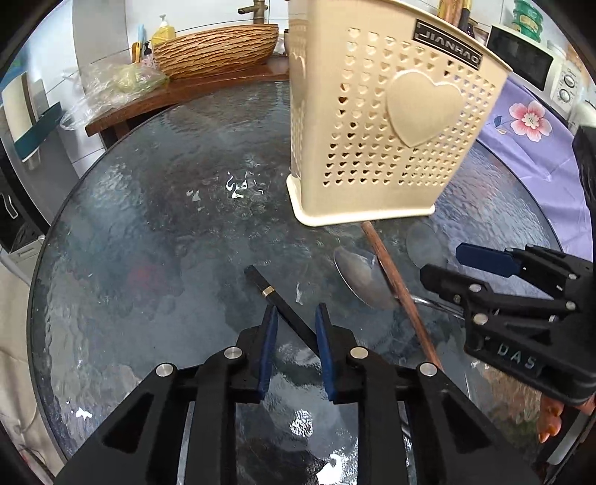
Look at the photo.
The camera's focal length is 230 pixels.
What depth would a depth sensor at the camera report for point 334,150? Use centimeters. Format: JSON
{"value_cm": 11.6}
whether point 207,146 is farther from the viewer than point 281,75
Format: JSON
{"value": false}
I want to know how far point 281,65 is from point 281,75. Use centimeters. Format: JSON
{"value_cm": 13.0}
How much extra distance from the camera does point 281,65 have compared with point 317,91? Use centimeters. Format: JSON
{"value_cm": 42.0}
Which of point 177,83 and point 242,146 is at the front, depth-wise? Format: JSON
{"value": "point 242,146"}
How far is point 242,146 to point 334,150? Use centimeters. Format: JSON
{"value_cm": 15.6}
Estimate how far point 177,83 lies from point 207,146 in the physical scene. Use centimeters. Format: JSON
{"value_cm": 43.1}
